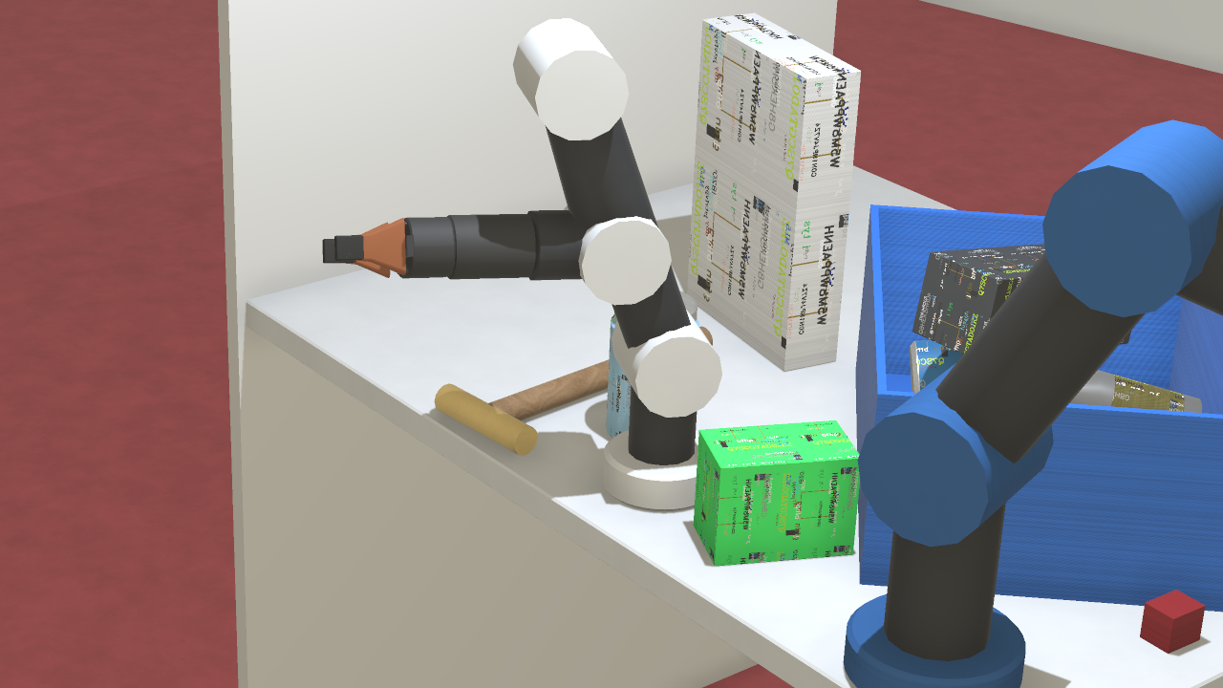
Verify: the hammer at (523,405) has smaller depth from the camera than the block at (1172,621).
no
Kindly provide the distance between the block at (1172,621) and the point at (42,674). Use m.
1.66 m
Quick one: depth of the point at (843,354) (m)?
2.34 m
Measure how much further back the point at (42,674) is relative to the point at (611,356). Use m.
0.92 m
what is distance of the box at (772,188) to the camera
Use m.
2.26 m
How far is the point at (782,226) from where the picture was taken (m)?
2.26 m
